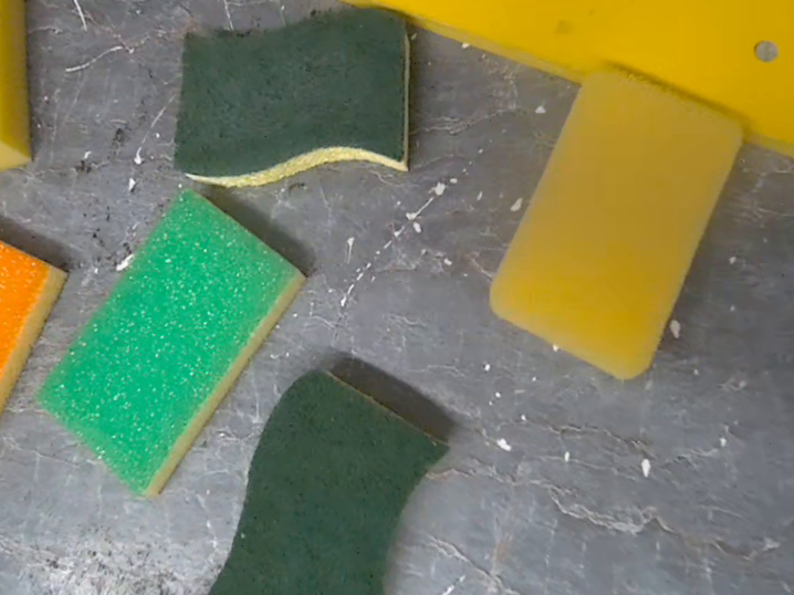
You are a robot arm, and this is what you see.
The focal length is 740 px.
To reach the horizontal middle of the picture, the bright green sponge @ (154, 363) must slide right.
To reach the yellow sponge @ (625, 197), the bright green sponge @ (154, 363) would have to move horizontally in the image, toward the right.
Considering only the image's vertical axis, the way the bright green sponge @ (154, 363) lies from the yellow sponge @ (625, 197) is down.
